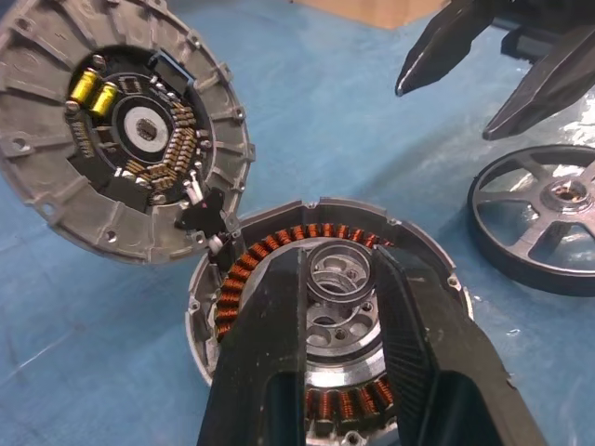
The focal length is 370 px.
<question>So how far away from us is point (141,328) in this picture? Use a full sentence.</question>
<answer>Measured from the camera, point (141,328) is 15.7 centimetres away.</answer>
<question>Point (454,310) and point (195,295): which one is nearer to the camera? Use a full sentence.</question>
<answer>Of point (454,310) and point (195,295), the one in front from the camera's view is point (454,310).</answer>
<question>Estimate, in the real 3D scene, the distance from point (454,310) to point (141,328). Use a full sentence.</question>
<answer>A straight line from point (454,310) to point (141,328) would be 13.3 centimetres long.</answer>
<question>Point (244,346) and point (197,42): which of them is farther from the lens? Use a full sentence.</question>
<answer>Of point (244,346) and point (197,42), the one sitting further away is point (197,42).</answer>
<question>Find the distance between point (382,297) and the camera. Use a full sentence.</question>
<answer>Point (382,297) has a depth from the camera of 9.0 centimetres.</answer>
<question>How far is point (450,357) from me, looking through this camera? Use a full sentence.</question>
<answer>The estimated depth of point (450,357) from the camera is 6.0 centimetres.</answer>
